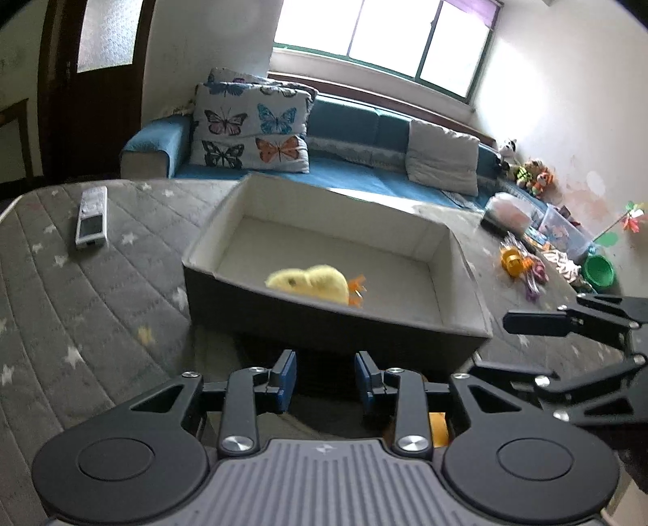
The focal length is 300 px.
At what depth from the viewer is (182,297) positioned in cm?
28.2

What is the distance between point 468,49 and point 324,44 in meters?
1.517

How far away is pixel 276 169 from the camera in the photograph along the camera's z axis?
1.411 metres

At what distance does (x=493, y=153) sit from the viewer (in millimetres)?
2009

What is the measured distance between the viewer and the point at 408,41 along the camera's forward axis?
2018mm

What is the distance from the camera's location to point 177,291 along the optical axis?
0.939 feet

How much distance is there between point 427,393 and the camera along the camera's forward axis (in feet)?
0.309

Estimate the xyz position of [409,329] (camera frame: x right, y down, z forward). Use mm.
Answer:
(68, 36, 238)

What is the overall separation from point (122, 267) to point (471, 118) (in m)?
3.292

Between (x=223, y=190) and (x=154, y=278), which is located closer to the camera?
(x=154, y=278)

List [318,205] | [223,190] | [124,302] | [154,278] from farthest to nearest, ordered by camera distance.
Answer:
[223,190] → [318,205] → [154,278] → [124,302]

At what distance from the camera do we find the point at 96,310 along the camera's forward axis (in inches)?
9.34

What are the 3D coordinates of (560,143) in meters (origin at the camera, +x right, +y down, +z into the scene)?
(1.830, -1.105, 1.610)

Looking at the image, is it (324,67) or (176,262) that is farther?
(324,67)

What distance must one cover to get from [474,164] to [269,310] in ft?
7.272

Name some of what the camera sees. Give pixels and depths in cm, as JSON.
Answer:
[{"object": "yellow chick", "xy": [310, 283], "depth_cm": 25.5}, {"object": "box", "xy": [324, 324], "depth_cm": 24.1}]

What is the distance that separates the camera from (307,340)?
10.32 inches

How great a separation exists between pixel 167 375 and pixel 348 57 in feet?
9.101
